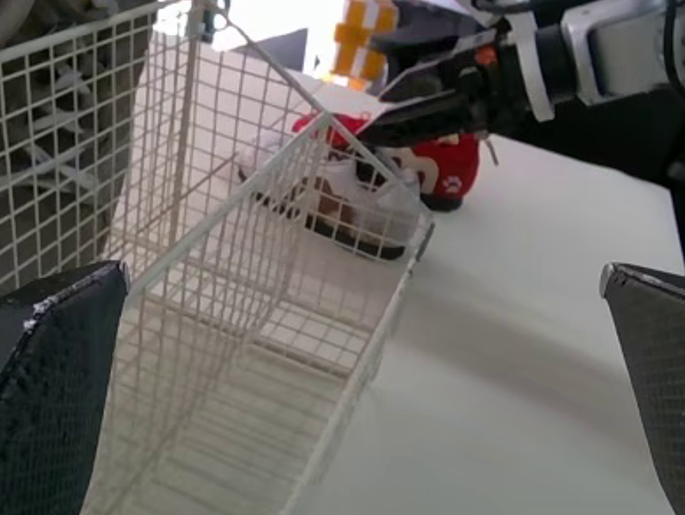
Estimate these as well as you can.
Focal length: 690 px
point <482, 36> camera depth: 41.7cm.
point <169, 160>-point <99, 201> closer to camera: Point <99, 201>.
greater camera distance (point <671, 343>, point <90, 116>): Point <90, 116>.
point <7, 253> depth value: 25.5cm.
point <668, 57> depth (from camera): 37.3cm.
